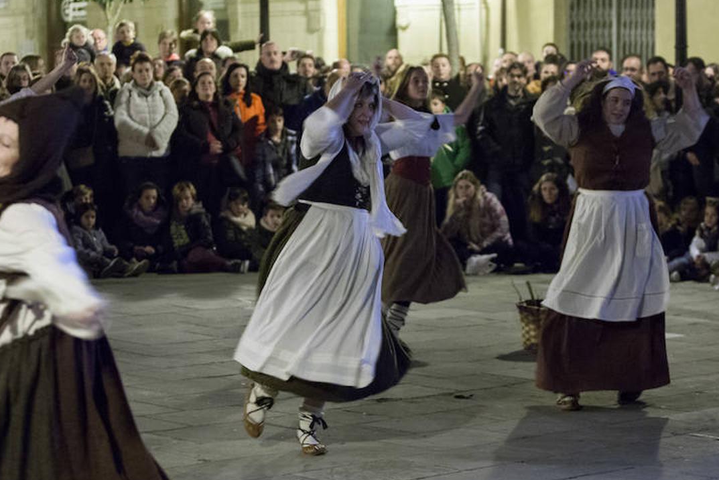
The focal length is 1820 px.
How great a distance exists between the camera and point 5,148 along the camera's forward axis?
606cm

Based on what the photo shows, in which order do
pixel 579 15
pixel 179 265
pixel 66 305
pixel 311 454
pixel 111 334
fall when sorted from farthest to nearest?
pixel 579 15 > pixel 179 265 > pixel 111 334 > pixel 311 454 > pixel 66 305

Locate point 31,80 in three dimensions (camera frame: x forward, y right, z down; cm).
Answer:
(1590, -286, -139)

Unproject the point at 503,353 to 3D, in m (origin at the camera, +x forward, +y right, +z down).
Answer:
(12.24, 0.96, 0.76)

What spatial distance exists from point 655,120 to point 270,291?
292 centimetres

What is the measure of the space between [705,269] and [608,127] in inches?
253

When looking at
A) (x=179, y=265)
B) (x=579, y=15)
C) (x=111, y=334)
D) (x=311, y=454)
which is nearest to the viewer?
(x=311, y=454)

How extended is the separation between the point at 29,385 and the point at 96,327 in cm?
39

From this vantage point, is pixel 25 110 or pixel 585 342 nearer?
pixel 25 110

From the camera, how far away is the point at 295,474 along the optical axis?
8.35 meters

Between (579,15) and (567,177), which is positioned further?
(579,15)

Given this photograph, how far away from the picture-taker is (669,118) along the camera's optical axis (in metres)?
10.8

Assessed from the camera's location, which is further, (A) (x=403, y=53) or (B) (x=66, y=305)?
(A) (x=403, y=53)

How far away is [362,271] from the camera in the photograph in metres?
8.89

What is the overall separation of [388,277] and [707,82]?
23.8ft

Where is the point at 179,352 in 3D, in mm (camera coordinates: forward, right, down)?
(12128, -1199, 751)

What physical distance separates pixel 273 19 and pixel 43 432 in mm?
24874

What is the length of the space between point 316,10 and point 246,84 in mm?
12480

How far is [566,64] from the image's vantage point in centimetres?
2171

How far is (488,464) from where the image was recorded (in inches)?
337

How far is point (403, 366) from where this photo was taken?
30.1 ft

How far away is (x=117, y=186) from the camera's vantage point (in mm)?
17519

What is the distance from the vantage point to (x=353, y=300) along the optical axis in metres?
8.82
